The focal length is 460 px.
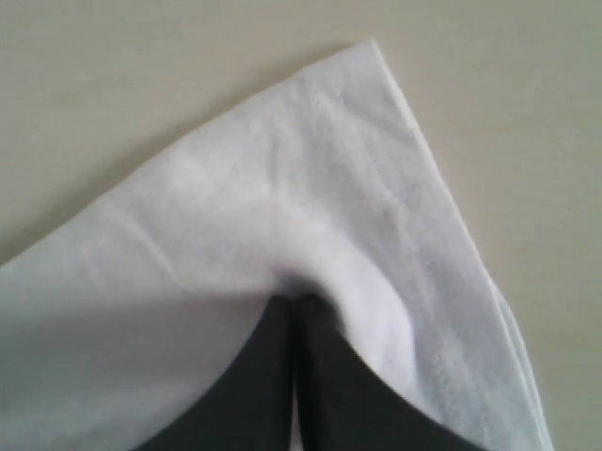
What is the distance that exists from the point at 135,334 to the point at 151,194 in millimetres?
36

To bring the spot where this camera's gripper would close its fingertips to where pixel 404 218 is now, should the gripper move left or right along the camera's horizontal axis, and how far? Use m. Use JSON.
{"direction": "right", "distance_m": 0.026}

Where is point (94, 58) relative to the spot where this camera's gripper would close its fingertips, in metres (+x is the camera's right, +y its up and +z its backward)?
(-0.053, 0.071, -0.003)

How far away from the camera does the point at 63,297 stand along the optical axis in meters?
0.12

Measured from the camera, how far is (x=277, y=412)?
0.226 ft

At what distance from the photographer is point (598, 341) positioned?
0.11 metres

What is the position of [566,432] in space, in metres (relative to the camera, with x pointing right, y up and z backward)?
(0.063, -0.054, -0.111)

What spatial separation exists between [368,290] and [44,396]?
8.7 cm

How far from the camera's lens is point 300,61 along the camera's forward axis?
11.7cm

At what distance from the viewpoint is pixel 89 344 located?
118 millimetres

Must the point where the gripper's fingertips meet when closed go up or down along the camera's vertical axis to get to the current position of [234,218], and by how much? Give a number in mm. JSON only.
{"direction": "up", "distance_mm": 29}

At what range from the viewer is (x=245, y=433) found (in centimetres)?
6.2

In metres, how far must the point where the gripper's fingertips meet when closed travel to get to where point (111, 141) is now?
0.07

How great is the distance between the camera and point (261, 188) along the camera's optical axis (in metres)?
0.11

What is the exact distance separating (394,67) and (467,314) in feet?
0.20

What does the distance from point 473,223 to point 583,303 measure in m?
0.03

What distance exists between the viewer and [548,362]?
11.1 cm

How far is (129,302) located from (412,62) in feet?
0.30

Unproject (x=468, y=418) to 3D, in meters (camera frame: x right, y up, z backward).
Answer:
(0.040, -0.051, -0.112)

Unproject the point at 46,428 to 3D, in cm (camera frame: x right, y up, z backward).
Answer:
(-6.5, -5.8, -12.1)

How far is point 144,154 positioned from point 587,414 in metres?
0.13

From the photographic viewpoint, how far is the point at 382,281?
113 mm
